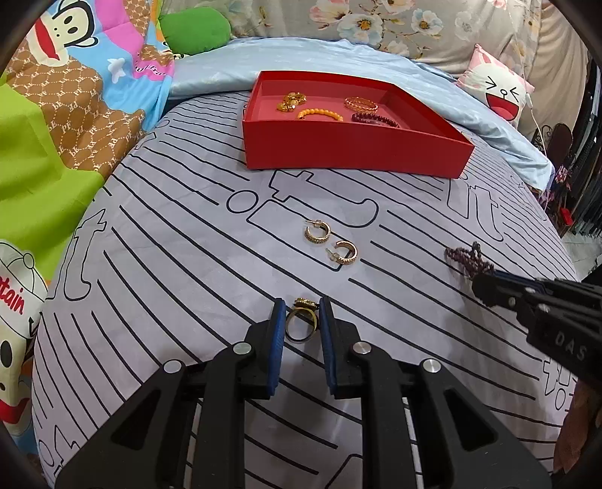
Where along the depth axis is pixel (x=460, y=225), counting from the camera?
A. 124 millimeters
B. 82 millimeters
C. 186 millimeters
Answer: C
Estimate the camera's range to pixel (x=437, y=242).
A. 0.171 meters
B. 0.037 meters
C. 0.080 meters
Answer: A
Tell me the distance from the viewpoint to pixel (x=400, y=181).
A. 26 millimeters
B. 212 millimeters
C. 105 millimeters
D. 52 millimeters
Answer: B
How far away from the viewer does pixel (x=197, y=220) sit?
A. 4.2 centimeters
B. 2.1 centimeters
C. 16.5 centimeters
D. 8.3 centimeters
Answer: C
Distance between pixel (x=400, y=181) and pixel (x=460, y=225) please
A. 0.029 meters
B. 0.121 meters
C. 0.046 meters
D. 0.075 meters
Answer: D
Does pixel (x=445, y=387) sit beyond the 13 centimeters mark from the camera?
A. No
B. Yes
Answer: A
